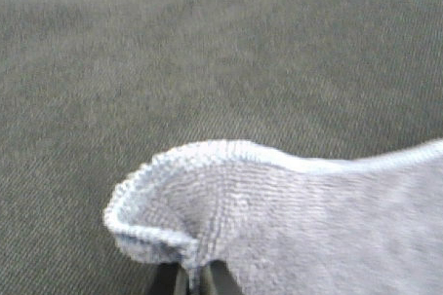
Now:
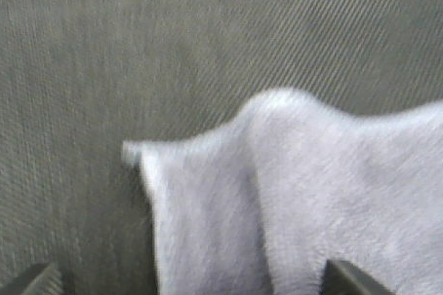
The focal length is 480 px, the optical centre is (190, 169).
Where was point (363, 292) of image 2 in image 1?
on the gripper
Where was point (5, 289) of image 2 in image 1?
on the gripper
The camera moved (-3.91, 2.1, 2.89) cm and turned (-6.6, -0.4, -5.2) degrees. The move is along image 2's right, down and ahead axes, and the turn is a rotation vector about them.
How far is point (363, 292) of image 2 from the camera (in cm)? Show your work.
Match in image 1: it moves with the camera, so can't triangulate
Estimated depth ≈ 9.8 cm
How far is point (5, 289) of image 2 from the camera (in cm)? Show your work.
Match in image 1: it moves with the camera, so can't triangulate
Estimated depth ≈ 10.0 cm
